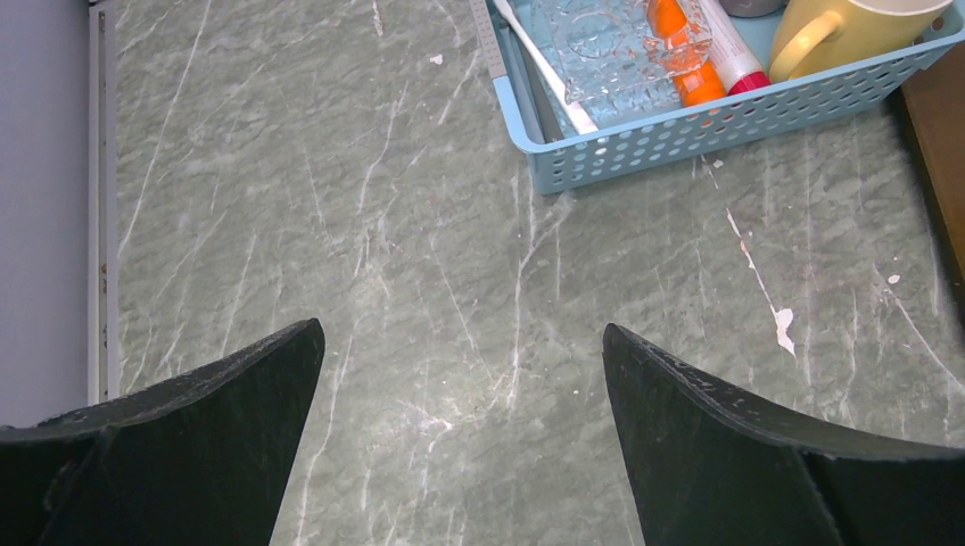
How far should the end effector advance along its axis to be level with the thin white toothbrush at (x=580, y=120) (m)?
about 0.265 metres
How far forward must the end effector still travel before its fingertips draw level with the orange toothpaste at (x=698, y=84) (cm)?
about 27.1 centimetres
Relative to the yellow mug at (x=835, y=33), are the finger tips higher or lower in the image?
lower
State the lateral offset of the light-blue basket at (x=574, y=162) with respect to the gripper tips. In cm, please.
6.8 centimetres right
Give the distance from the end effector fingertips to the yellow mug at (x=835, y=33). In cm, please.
about 32.1 centimetres
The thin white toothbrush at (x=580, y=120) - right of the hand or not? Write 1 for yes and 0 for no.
1
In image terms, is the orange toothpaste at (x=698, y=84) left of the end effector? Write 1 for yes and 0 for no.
0
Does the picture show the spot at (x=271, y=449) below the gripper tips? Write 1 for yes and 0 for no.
1
